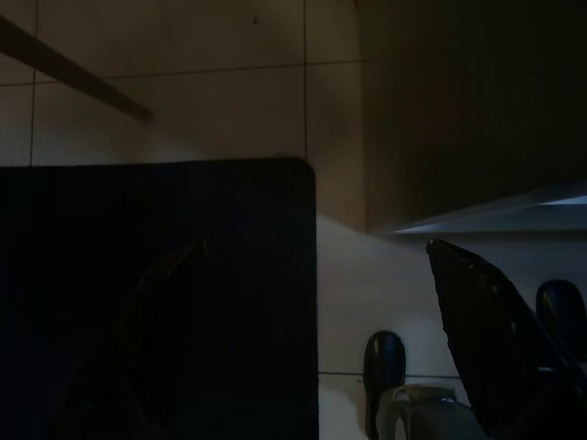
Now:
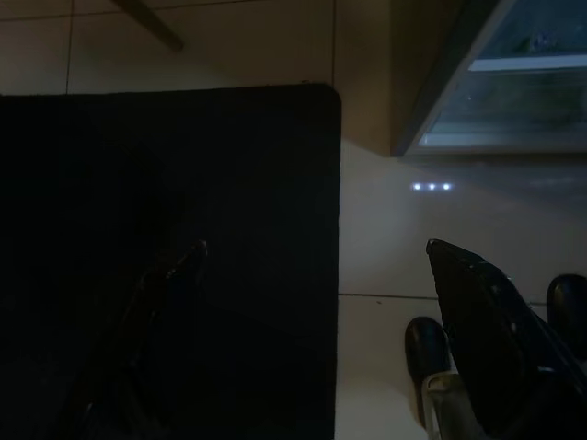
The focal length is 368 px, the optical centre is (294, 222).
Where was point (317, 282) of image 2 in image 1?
[297, 361]
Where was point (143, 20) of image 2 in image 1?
[108, 99]
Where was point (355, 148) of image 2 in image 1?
[330, 222]
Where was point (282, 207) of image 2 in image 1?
[259, 285]
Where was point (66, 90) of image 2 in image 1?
[30, 162]
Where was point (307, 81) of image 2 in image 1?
[280, 154]
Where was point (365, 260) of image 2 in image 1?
[345, 338]
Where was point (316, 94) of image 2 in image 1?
[289, 168]
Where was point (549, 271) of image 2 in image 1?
hidden
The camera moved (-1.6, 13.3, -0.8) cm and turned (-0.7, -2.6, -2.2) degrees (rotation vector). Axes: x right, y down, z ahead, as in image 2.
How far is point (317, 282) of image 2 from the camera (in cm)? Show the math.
Match in image 1: (297, 361)
Lens distortion: small
With the camera's turn undone = (297, 361) rotated by (0.7, 2.6, 2.2) degrees = (308, 356)
Disparity in y = 356 − 282 = 74 px
Pixels from centre = 356 − 222 = 134 px
Depth = (focal length × move down − pixels from centre × move ahead) ÷ disparity = (368 × 13.3 − 134 × (-0.8)) ÷ 74 = (4894.4 − (-107.2)) ÷ 74 = 5001.6 ÷ 74 = 67.6 cm
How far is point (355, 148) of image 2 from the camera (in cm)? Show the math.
Match in image 1: (330, 222)
Lens distortion: small
With the camera's turn undone = (330, 222) rotated by (0.7, 2.6, 2.2) degrees = (347, 219)
Disparity in y = 219 − 148 = 71 px
Pixels from centre = 219 − 222 = -3 px
Depth = (focal length × move down − pixels from centre × move ahead) ÷ disparity = (368 × 13.3 − (-3) × (-0.8)) ÷ 71 = (4894.4 − 2.4) ÷ 71 = 4892 ÷ 71 = 68.9 cm
